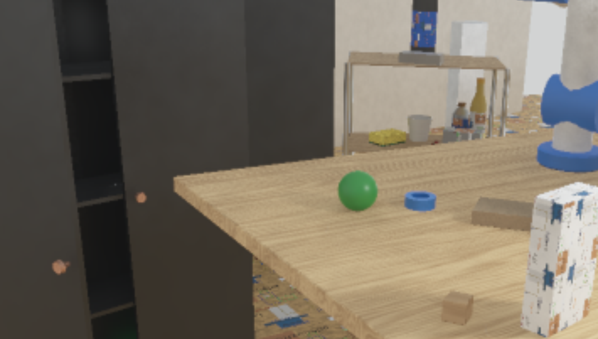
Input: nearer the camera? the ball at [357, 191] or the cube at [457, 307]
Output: Pretty sure it's the cube.
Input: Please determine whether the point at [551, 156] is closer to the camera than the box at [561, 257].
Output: No.
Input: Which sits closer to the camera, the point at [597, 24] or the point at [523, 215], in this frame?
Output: That's the point at [523, 215].
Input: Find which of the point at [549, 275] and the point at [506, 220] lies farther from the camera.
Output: Farther: the point at [506, 220]
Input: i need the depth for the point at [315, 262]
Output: Estimated at 1.060 m.
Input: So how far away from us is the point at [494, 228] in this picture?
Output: Estimated at 1.189 m.
